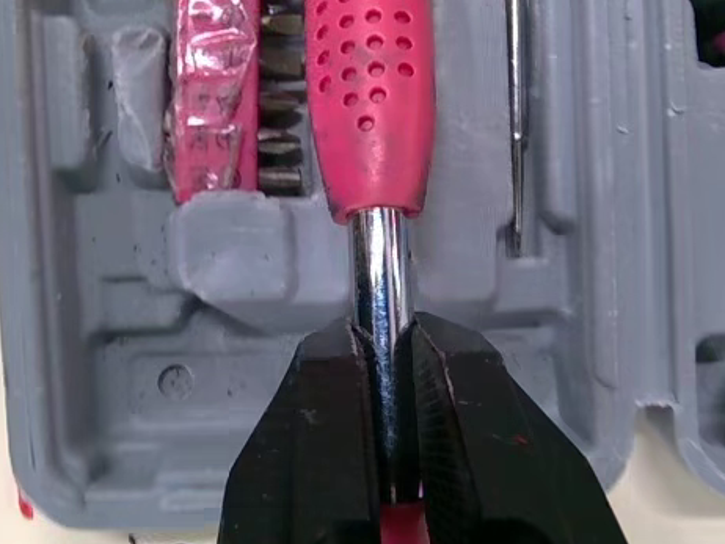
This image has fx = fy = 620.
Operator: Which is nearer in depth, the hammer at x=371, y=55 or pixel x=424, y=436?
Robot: pixel x=424, y=436
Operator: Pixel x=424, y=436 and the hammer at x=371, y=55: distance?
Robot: 2.5 in
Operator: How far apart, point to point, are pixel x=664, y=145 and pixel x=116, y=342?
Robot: 4.5 in
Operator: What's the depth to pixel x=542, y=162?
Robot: 4.7 in
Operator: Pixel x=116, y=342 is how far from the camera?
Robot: 4.8 in
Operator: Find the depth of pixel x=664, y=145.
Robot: 4.7 in
